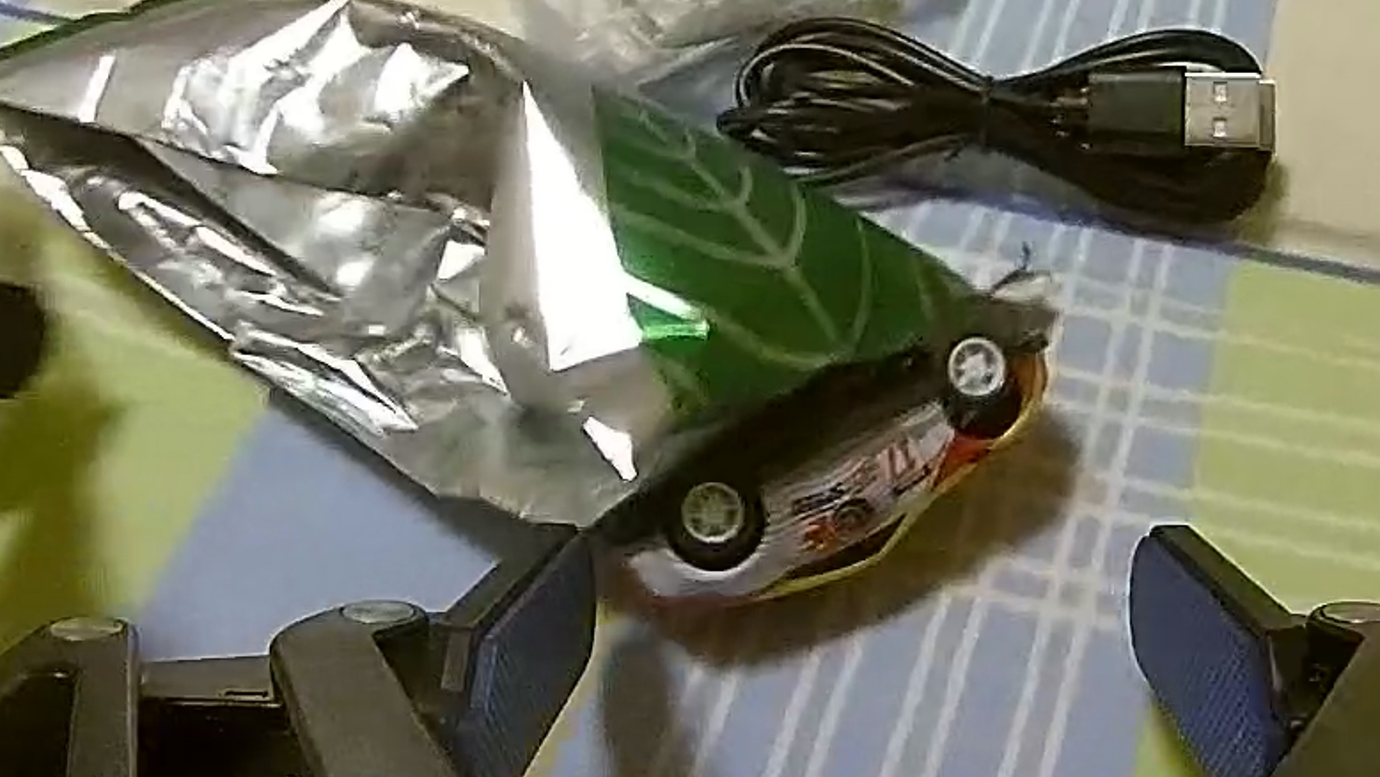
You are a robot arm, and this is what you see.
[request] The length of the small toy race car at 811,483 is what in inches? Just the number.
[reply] 2.4
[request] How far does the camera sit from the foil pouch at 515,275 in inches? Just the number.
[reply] 6.9
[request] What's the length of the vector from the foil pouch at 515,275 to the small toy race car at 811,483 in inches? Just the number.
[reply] 2.0
